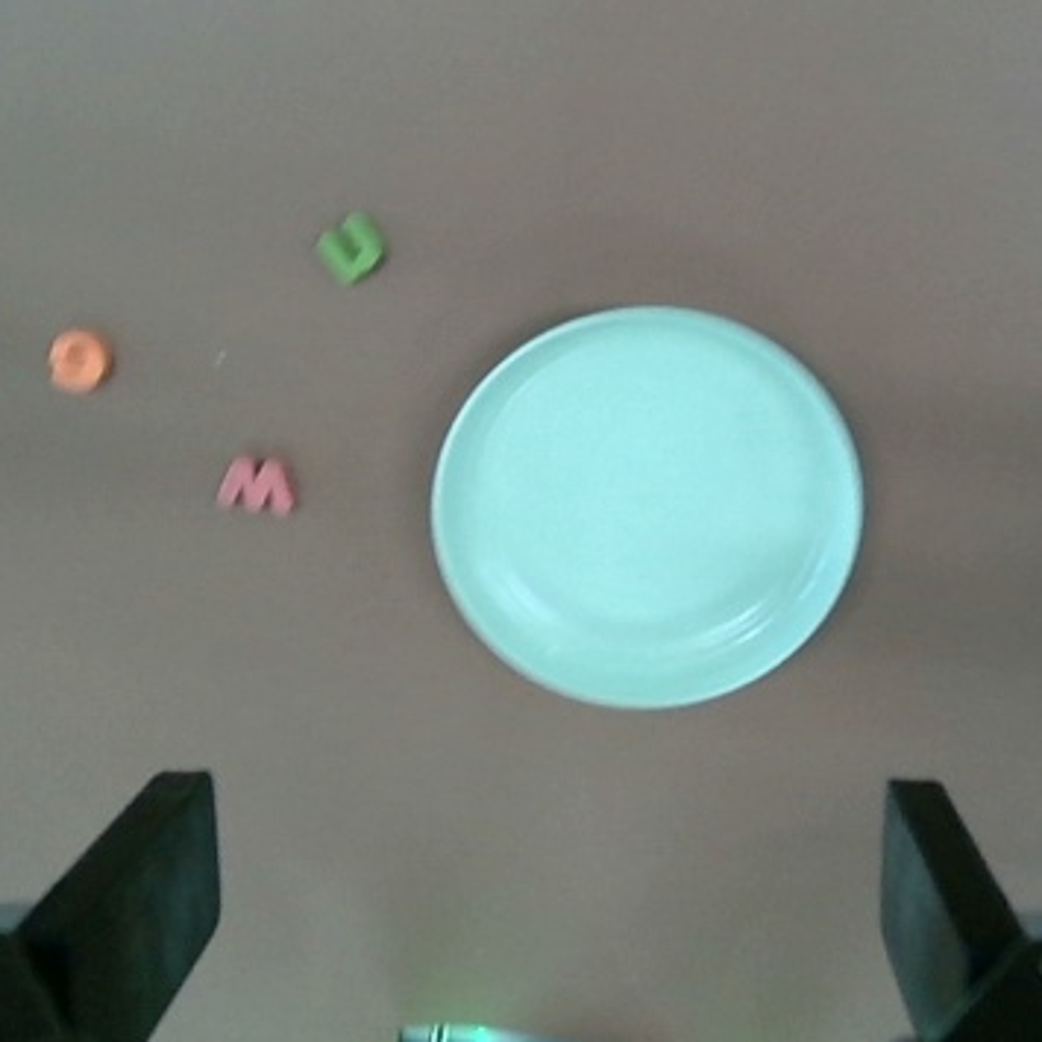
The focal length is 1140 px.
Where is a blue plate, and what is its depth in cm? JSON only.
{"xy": [650, 482], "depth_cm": 54.5}
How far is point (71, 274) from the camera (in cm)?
53.0
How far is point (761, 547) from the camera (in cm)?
55.0
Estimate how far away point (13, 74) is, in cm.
50.7
